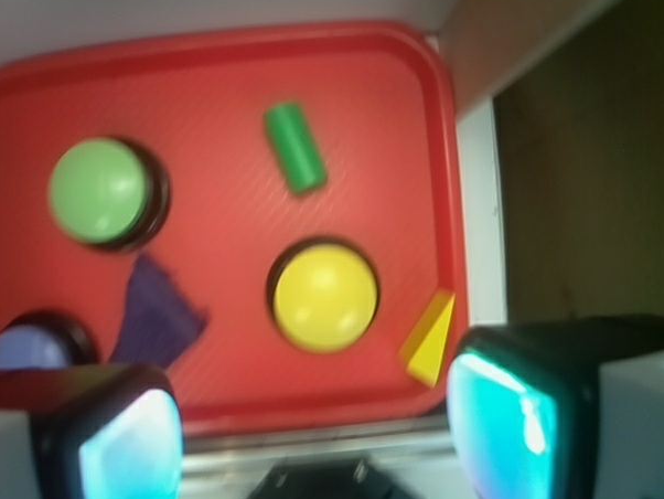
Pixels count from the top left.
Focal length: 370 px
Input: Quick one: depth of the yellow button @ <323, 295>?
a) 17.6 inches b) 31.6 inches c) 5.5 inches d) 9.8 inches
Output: d
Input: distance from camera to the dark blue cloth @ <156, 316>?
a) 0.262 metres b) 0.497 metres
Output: a
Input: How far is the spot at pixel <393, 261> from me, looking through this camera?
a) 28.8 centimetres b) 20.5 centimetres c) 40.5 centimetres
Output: a
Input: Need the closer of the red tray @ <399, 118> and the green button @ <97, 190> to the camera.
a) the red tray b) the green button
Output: b
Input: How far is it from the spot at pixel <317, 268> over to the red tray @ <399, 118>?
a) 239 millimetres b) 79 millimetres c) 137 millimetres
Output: c
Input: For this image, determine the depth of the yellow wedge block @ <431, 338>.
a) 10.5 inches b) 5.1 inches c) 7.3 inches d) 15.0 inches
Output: a
